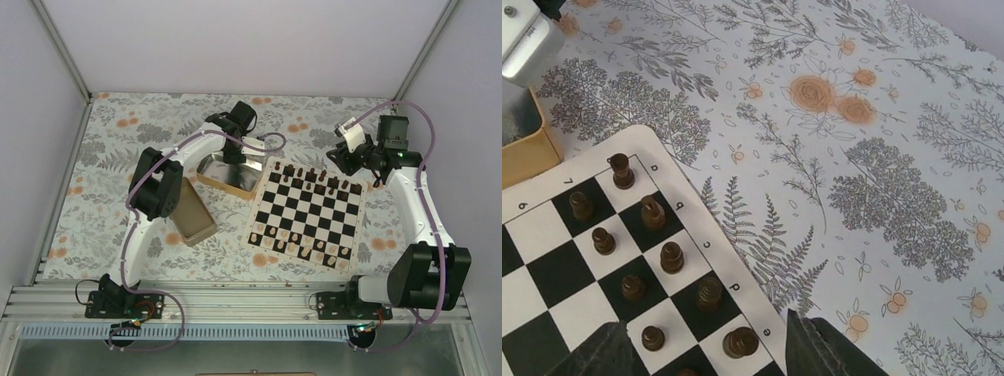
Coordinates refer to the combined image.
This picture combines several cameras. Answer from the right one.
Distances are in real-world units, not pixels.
Input: Measure the straight-line distance from the spot at pixel (788,215) to the spot at pixel (887,215). Tell me briefly.
Output: That's roughly 3.1in.
Input: Pick the nearer of the spot at pixel (937,232) and the spot at pixel (875,20). Tell me briefly.
Output: The spot at pixel (937,232) is the nearer one.
Input: How far off is the spot at pixel (887,215) from whoever took this picture? Tell me briefly.
Output: Roughly 13.5in.
Input: What is the depth value of the spot at pixel (788,215)? Tell me briefly.
Output: It's roughly 13.0in from the lens.
Input: From the camera, how far is the spot at pixel (816,121)? Tell me briefly.
Output: That's 14.6in.
